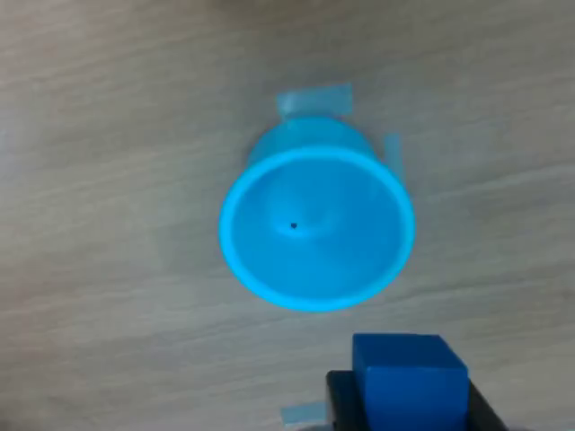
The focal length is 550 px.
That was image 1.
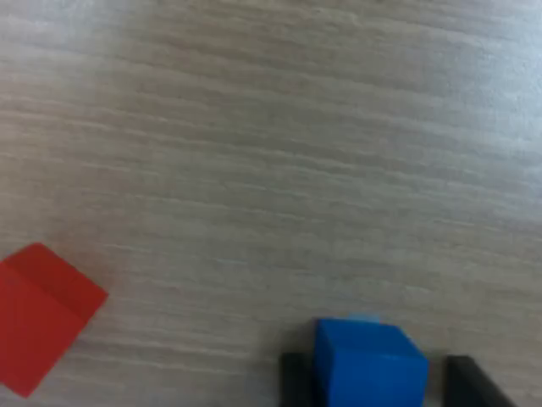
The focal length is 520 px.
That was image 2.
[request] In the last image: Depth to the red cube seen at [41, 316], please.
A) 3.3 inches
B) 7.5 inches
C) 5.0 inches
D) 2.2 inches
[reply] C
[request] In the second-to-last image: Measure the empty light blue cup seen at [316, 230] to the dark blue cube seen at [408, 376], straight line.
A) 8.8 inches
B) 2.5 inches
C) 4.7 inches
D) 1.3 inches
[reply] A
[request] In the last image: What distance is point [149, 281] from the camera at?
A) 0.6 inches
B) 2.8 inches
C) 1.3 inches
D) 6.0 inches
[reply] D
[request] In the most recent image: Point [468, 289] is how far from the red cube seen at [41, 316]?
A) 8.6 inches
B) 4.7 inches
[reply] B
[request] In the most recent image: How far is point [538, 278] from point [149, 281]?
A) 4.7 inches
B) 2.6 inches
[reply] A
